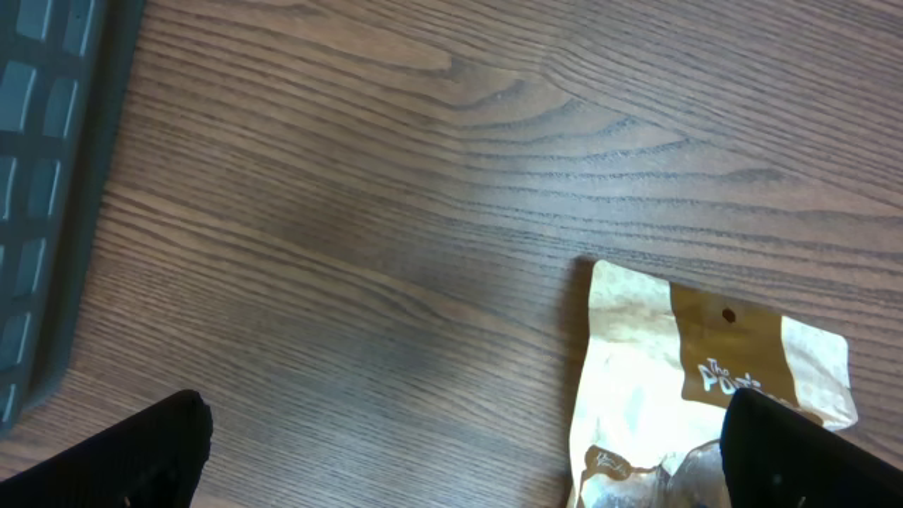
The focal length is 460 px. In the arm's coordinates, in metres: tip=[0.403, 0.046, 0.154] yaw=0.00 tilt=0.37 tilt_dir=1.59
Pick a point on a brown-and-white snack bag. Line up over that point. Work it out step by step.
Brown-and-white snack bag: pixel (687, 345)
Going straight down, the gripper lands at: (455, 289)
Offset right in the picture ≈ 0.119 m
Offset up in the picture ≈ -0.023 m
Picture right, in the arm's axes = (cos(yaw), sin(yaw)) = (cos(0.00), sin(0.00)) = (1.000, 0.000)
Picture up, in the arm's axes = (-sin(yaw), cos(yaw)) = (0.000, 1.000)
Move = offset right × picture right + offset up × picture up = 0.119 × (1.000, 0.000) + (-0.023) × (0.000, 1.000) = (0.119, -0.023) m
Target = tip + move = (0.403, 0.046) + (0.119, -0.023) = (0.522, 0.023) m
Distance to move = √(0.119² + (-0.023)²) = 0.121 m
Lined up to begin with (within 0.02 m)? 0.121 ≥ 0.02, so no
